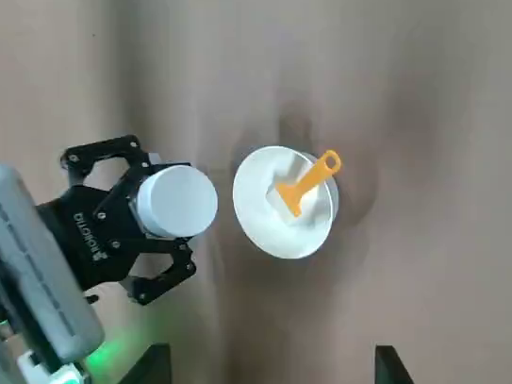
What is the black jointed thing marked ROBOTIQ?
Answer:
A robotic gripper.
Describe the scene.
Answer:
A black robotic gripper on a grey arm holds a round white object above a plain beige-grey surface. Beside it is a white bowl-like container with an orange-handled tool resting in it. A green glow shows near the arm, and dark gripper tips poke in at the bottom edge.
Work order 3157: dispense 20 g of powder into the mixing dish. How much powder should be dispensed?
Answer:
20 g
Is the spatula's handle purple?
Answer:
No, it's orange.
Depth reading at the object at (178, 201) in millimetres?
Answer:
268 mm
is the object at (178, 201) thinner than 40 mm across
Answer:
no
